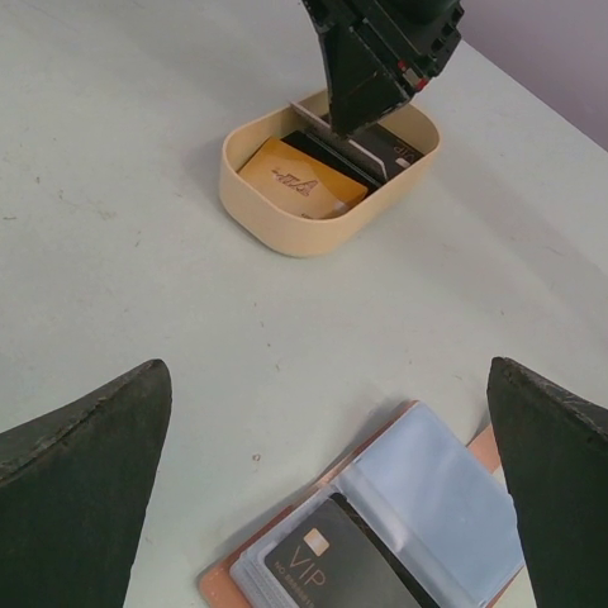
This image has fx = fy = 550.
To get my fingers lined up with the black VIP card seen at x=337, y=570, which way and how far do I move sideways?
=> 0.003m to the right.
